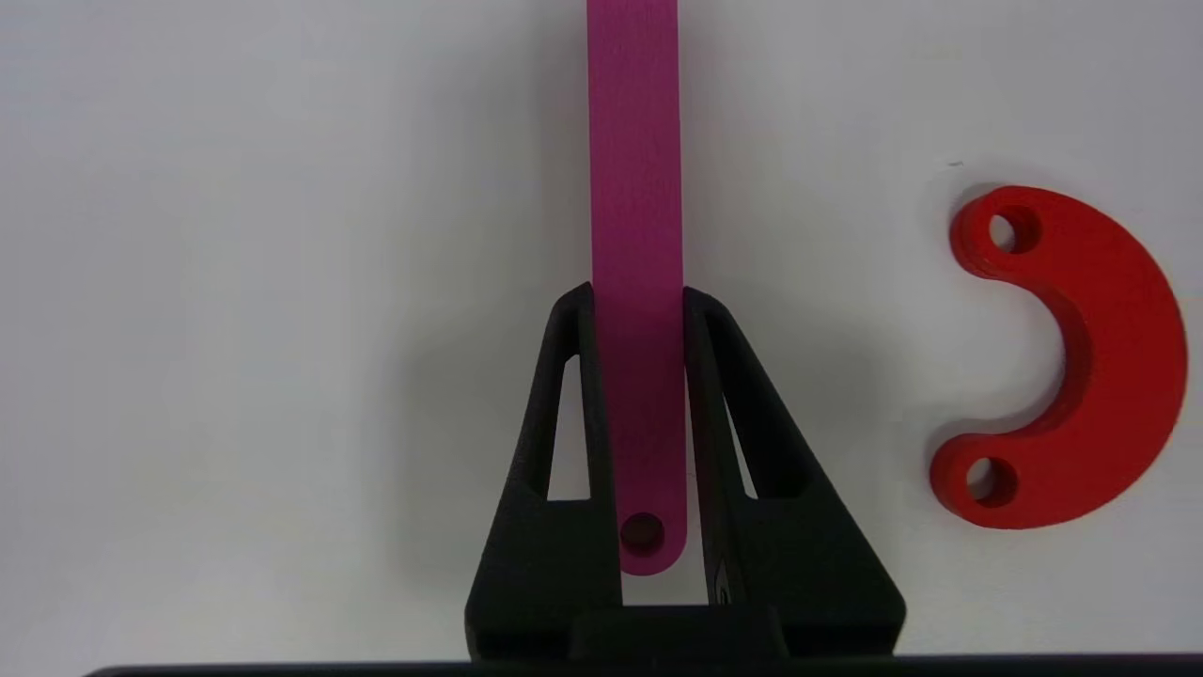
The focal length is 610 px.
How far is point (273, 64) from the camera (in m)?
0.141
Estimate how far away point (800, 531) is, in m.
0.074
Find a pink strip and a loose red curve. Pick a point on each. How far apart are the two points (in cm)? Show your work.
Pink strip: at (635, 169), depth ≈ 10.8 cm
Loose red curve: at (1082, 362), depth ≈ 12.3 cm
Difference across the image ≈ 9.9 cm
Depth difference = 12.3 − 10.8 = 1.5 cm
Straight-line distance = √(difference across the image² + depth difference²) = √(9.9² + 1.5²) = 10.0 cm
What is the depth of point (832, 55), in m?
0.134
